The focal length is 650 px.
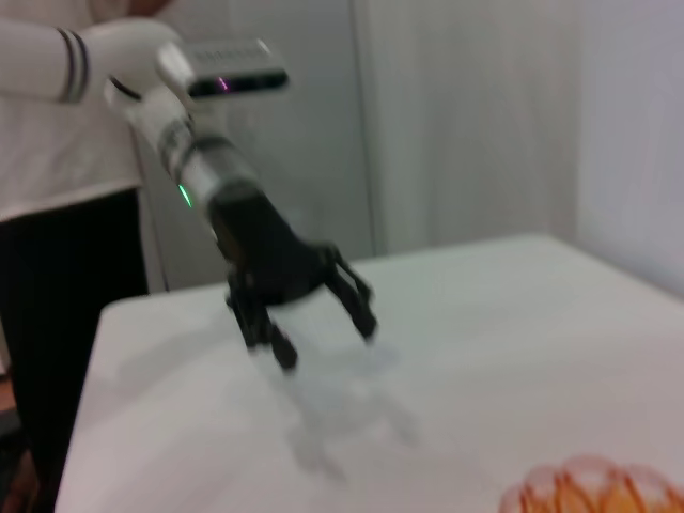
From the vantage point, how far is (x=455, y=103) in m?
1.46

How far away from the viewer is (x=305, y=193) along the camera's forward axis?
6.939 feet

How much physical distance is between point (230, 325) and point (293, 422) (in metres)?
0.21

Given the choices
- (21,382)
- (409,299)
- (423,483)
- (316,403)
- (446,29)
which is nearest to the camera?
(423,483)

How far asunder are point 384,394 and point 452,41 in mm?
1055

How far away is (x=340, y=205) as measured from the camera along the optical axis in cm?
216.1

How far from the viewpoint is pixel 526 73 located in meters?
1.17

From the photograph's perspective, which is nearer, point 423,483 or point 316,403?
point 423,483

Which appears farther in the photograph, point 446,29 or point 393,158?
point 393,158

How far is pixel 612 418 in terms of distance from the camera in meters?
0.52

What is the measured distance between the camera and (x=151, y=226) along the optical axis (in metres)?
1.98

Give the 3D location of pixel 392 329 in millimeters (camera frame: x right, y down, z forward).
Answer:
(46, 75, 677)

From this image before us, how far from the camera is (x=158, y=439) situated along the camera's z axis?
51.4 cm

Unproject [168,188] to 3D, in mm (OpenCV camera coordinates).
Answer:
(-549, -211, 1972)

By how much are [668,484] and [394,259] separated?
491 mm

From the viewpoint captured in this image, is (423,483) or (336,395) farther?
(336,395)

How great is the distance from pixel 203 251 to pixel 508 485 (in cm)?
172.2

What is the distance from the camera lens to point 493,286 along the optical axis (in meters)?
0.77

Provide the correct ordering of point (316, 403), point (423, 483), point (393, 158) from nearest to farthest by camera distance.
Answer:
point (423, 483), point (316, 403), point (393, 158)

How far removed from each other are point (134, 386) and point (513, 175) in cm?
89.8

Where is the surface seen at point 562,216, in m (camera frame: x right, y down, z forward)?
(0.370, -0.072, 1.127)

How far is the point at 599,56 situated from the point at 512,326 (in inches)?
15.13

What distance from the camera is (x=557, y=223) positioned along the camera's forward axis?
45.30 inches
